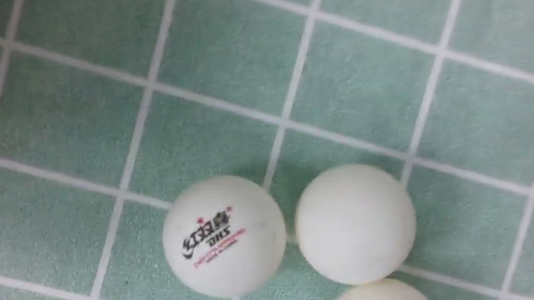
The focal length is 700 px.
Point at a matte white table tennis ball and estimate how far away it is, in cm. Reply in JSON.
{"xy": [225, 220], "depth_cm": 21.3}
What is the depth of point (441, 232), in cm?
25.9
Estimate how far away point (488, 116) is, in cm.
25.7
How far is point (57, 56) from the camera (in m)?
0.240
